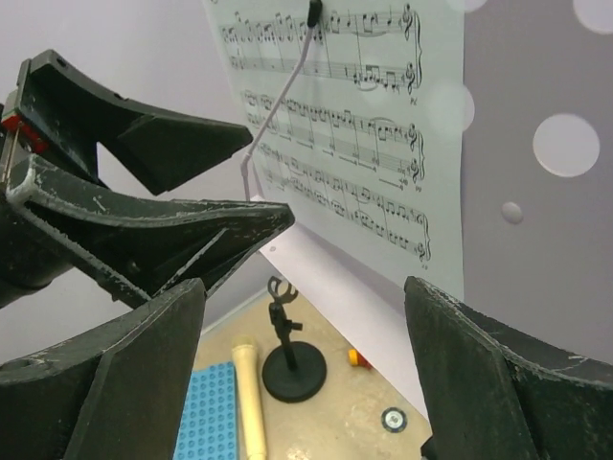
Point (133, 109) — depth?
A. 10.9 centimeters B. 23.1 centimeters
B
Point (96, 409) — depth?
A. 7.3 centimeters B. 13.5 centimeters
A
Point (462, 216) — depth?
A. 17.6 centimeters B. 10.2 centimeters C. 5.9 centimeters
A
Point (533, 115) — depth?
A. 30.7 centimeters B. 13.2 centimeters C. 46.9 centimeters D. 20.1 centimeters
B
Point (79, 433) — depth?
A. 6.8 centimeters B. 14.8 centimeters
A
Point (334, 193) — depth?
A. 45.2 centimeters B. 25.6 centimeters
B
